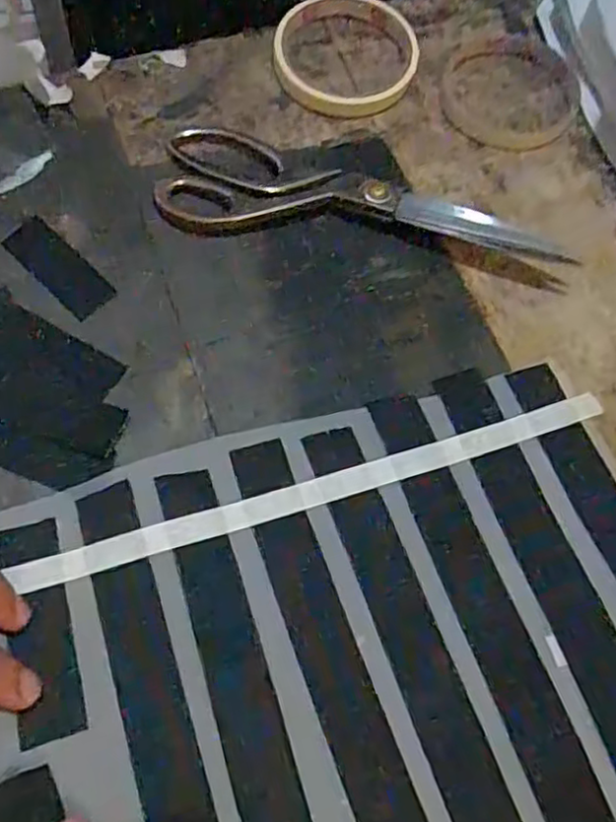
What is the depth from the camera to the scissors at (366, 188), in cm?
38.1
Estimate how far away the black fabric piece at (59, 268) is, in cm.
36.2
